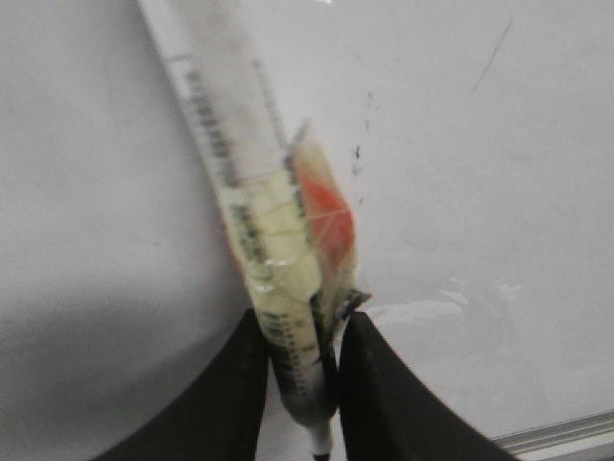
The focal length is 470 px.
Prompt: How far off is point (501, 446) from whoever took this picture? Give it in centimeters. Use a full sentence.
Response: The estimated depth of point (501, 446) from the camera is 16.4cm.

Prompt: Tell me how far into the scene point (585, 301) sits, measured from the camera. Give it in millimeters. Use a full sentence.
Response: From where the picture was taken, point (585, 301) is about 141mm away.

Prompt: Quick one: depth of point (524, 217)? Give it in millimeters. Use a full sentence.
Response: Point (524, 217) sits 125mm from the camera.

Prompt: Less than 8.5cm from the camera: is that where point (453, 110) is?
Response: no

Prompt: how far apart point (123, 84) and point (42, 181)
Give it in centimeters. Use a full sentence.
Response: A string stretched from point (123, 84) to point (42, 181) would measure 2.8cm.

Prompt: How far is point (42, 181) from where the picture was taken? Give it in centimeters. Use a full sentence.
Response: Measured from the camera, point (42, 181) is 10.3cm away.

